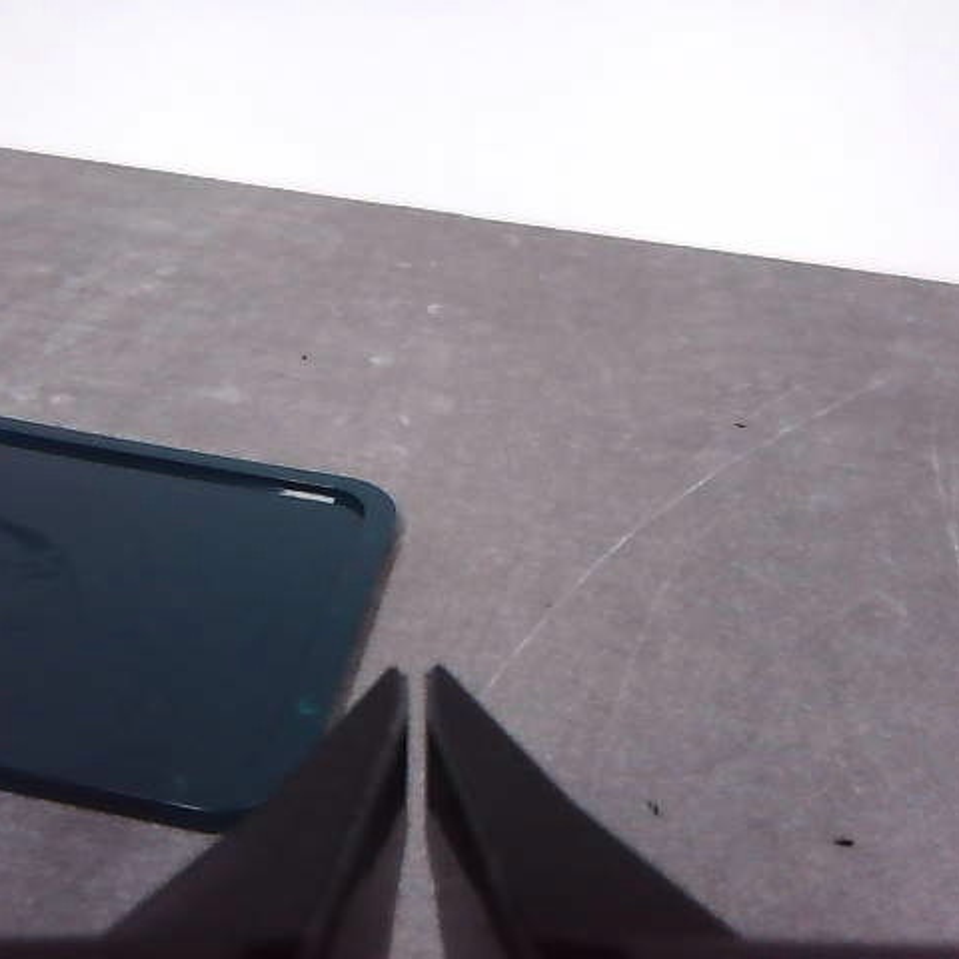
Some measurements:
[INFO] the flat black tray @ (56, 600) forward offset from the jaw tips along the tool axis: 16.0 cm
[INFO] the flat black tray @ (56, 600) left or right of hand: Left
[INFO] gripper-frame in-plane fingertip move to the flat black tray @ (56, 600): Left by 11.8 cm and down by 7.4 cm
